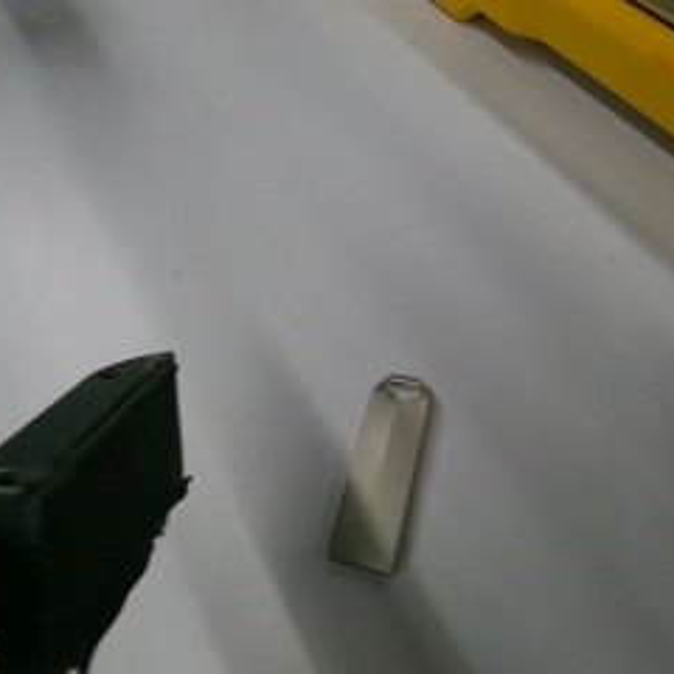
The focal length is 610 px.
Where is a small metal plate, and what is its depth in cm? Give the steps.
Pixel: (363, 543)
Edge pixels: (360, 564), (402, 378)
Size in pixels = √((402 − 360)² + (564 − 378)²) = 191 px
Real size ≈ 3.9 cm
Distance = focal length × real size ÷ size in pixels = 610 × 3.9 ÷ 191 = 12.5 cm
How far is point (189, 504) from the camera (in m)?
0.124
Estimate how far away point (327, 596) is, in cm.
11.2
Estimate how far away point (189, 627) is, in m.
0.112
